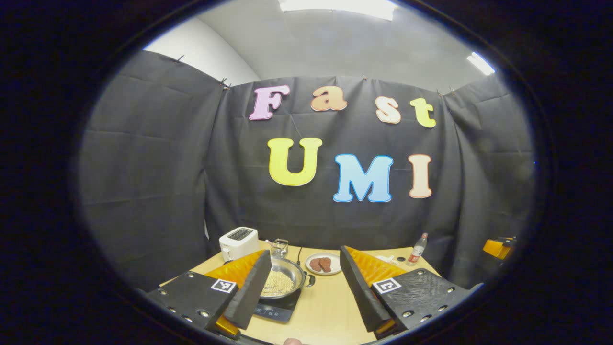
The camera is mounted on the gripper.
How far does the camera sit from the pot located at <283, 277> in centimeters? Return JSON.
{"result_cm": 51}
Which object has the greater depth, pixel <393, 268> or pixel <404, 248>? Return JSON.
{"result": "pixel <404, 248>"}
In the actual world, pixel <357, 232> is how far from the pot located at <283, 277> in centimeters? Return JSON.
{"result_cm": 58}
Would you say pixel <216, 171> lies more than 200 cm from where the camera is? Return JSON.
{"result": false}
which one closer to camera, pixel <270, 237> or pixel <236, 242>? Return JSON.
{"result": "pixel <236, 242>"}
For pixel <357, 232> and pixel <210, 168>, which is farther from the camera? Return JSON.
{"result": "pixel <210, 168>"}
